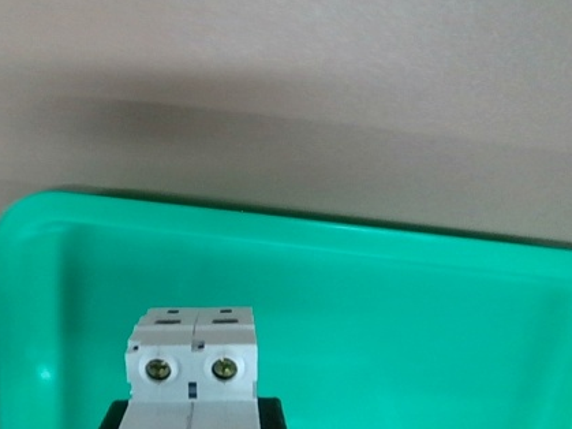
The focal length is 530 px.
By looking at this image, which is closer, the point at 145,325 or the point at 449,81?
the point at 145,325

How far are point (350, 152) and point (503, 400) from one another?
0.168 meters

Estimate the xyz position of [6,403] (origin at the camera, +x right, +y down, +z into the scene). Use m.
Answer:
(-0.152, 0.103, 0.267)

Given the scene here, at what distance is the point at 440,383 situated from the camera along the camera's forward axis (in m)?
0.301

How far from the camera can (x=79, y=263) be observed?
0.272 meters

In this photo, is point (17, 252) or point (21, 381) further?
point (21, 381)

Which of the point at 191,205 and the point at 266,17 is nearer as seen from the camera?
the point at 266,17

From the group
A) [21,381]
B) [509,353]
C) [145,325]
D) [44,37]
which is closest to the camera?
[145,325]

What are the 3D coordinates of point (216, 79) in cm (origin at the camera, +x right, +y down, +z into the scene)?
(-3.4, -6.4, 25.2)

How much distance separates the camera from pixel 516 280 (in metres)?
0.286

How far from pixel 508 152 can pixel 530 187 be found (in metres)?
0.022

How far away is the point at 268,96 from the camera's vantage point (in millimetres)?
255

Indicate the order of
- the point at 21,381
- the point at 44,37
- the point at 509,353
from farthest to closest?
the point at 509,353 > the point at 21,381 > the point at 44,37

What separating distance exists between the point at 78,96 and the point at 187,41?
0.196 ft

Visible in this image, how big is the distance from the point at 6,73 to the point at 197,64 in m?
0.094

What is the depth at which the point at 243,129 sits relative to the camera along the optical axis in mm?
259

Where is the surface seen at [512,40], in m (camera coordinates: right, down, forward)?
(0.102, -0.079, 0.254)

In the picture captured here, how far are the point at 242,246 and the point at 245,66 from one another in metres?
0.090

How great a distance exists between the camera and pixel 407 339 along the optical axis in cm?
29.3

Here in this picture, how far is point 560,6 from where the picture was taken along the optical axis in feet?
0.825

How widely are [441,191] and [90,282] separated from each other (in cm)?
18.8

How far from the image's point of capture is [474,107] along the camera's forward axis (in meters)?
0.262

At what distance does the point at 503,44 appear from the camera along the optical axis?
255mm
